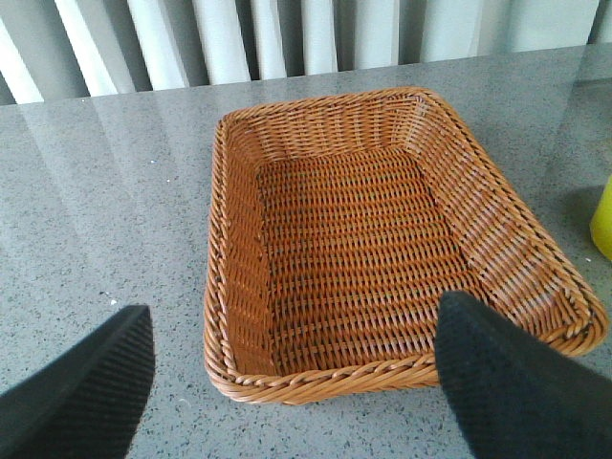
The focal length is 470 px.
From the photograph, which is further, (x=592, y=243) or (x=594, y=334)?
(x=592, y=243)

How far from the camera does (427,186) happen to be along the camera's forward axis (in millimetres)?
467

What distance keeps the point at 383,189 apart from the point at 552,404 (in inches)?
15.99

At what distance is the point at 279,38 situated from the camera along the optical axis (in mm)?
682

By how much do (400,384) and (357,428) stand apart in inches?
2.75

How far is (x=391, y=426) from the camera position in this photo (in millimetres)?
303

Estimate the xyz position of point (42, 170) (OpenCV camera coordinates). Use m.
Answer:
(-0.311, -0.044, 0.558)

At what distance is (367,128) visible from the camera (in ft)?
1.707

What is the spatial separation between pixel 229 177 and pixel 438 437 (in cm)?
26.2

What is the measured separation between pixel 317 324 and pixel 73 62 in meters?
0.588

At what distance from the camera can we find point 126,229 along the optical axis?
46.7 cm

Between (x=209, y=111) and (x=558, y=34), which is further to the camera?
(x=558, y=34)

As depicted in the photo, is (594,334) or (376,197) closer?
(594,334)

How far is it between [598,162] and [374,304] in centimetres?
32.0

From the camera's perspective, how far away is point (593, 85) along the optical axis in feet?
2.069

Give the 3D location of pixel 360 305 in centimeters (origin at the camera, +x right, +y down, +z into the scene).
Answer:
(4.2, 7.5, 36.3)

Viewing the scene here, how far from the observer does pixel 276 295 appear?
1.235 ft

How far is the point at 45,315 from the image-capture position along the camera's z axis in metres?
0.391

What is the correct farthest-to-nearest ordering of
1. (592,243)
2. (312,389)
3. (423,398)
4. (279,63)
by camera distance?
(279,63)
(592,243)
(423,398)
(312,389)

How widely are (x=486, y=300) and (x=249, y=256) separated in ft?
0.610

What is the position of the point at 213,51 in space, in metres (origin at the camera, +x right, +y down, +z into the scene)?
(-0.135, -0.228, 0.683)

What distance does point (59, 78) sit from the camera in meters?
0.700

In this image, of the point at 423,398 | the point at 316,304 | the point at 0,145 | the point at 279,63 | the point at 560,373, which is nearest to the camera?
the point at 560,373
